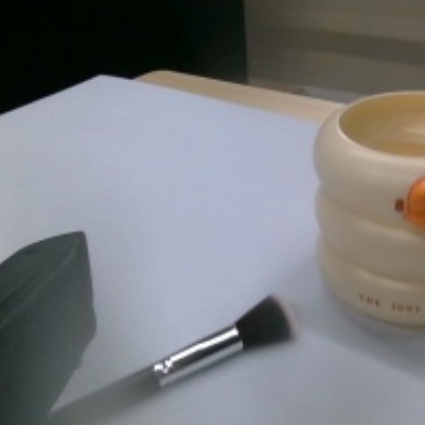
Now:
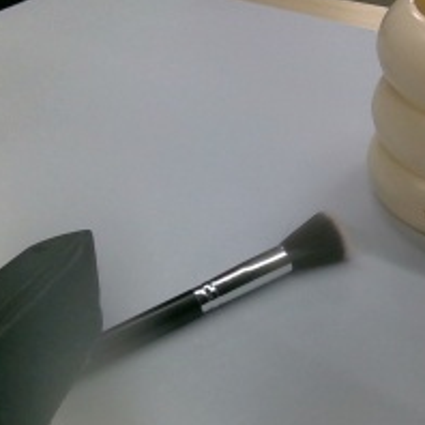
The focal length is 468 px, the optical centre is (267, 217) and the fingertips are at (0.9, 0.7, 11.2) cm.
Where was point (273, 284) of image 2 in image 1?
[225, 361]
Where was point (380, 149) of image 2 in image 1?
[324, 242]
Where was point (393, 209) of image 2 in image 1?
[337, 292]
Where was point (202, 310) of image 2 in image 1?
[160, 384]
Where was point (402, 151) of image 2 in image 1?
[339, 244]
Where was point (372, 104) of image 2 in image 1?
[315, 206]
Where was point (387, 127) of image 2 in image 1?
[327, 225]
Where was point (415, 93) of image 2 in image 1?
[344, 197]
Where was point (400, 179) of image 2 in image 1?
[340, 266]
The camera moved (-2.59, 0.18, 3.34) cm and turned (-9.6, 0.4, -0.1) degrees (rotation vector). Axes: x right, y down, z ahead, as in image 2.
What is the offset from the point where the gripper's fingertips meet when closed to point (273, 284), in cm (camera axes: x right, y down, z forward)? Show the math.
In image 1: (225, 361)
Lens distortion: small
Without the rotation = (225, 361) rotated by (9.6, -0.4, 0.1) degrees = (223, 279)
Shift in x = 223 − 273 = -50 px
Pixels from centre = 223 − 267 = -44 px
Depth = (focal length × move right − pixels from centre × move ahead) / shift = (468 × (-2.59) − (-44) × 3.34) / (-50) = (-1212.12 − (-146.96)) / (-50) = -1065.16 / (-50) = 21.3 cm
Right of the camera = (x − centre x) × depth / focal length = (273 − 267) × 21.3 / 468 = 0.3 cm
Down from the camera = (y − centre y) × depth / focal length = (284 − 217) × 21.3 / 468 = 3.0 cm
Offset = (right, down, depth) − fingertips = (0.3, 3.0, 21.3) − (0.9, 0.7, 11.2) = (-0.6, 2.3, 10.1) cm
Would closing now pinch that exact spot? no
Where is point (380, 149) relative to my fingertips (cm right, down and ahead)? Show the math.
In image 1: (324, 242)
Lens distortion: small
Without the rotation = (324, 242) rotated by (9.6, -0.4, 0.1) degrees = (321, 163)
Shift in x = 321 − 380 = -59 px
Pixels from centre = 321 − 267 = 54 px
Depth = (focal length × move right − pixels from centre × move ahead) / shift = (468 × (-2.59) − 54 × 3.34) / (-59) = (-1212.12 − 180.36) / (-59) = -1392.48 / (-59) = 23.6 cm
Right of the camera = (x − centre x) × depth / focal length = (380 − 267) × 23.6 / 468 = 5.7 cm
Down from the camera = (y − centre y) × depth / focal length = (149 − 217) × 23.6 / 468 = -3.4 cm
Offset = (right, down, depth) − fingertips = (5.7, -3.4, 23.6) − (0.9, 0.7, 11.2) = (4.8, -4.1, 12.4) cm
Would closing now pinch that exact spot? no
